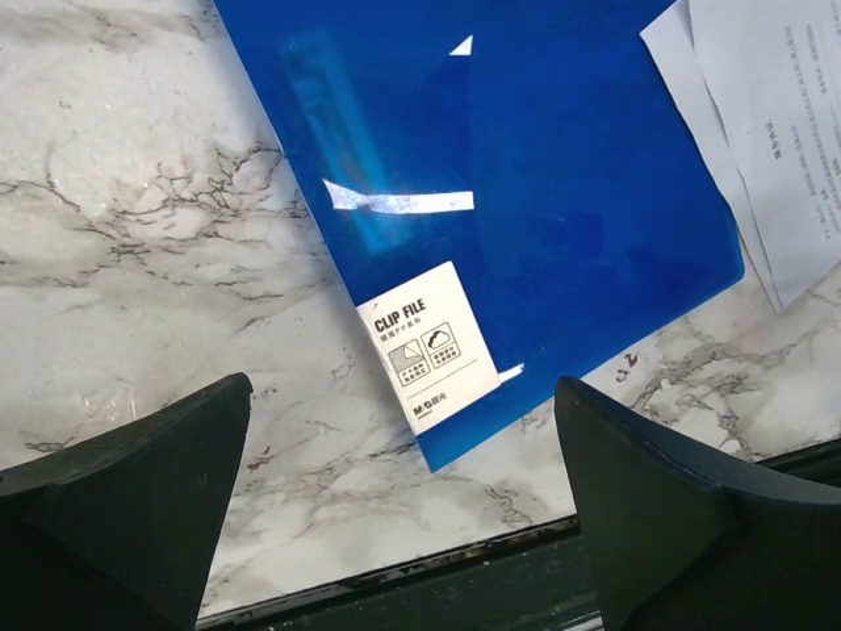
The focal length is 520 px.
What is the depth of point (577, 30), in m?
0.269
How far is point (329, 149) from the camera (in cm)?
22.9
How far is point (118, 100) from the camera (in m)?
0.209
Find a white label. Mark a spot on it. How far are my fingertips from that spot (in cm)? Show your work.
Where the fingertips would meet: pixel (401, 387), depth ≈ 14.9 cm
White label: pixel (422, 325), depth ≈ 24.8 cm
Forward = object depth - fingertip depth = 24.8 - 14.9 = 9.9 cm
Right of the fingertips ≈ 0.6 cm
Down from the fingertips ≈ -1.7 cm
Total distance = sqrt(forward^2 + right^2 + down^2) = sqrt(9.9^2 + 0.6^2 + (-1.7)^2) = 10.1 cm
